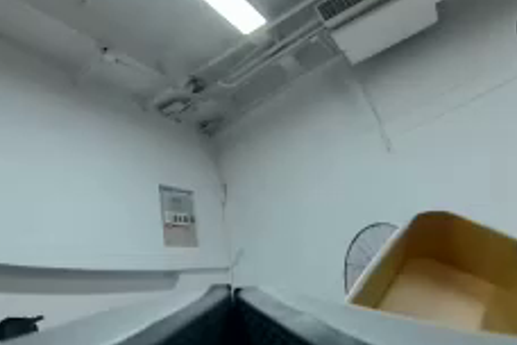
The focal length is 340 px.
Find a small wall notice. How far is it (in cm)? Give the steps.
Location: (175, 214)
Edges: (176, 186), (181, 247)
Apparent span = √((181 − 176)² + (247 − 186)²) = 61 px
Real span ≈ 58.0 cm
Depth = focal length × real span / apparent span = 340 × 58.0 / 61 = 323.3 cm
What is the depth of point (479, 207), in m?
2.284
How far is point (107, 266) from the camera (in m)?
2.310
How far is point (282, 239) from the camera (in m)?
3.210
